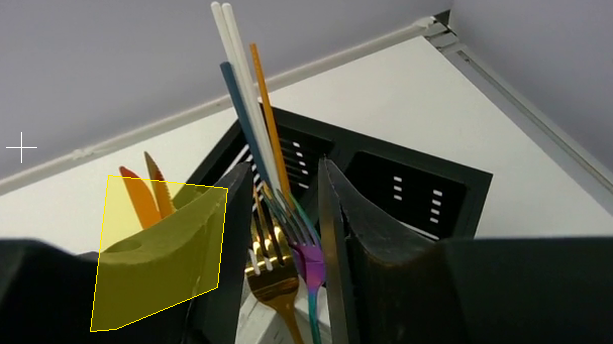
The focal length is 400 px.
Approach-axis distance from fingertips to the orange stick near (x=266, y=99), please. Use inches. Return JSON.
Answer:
{"result_in": 4.9}
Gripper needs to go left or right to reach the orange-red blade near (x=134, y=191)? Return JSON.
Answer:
{"result": "left"}
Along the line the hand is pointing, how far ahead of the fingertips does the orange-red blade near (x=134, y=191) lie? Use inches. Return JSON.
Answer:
{"result_in": 1.7}
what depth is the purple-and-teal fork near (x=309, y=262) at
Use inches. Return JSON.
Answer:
{"result_in": 8.3}
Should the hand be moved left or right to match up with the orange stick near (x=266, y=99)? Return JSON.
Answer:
{"result": "left"}
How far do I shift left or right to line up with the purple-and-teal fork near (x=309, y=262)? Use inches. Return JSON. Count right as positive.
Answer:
{"right_in": 0.4}
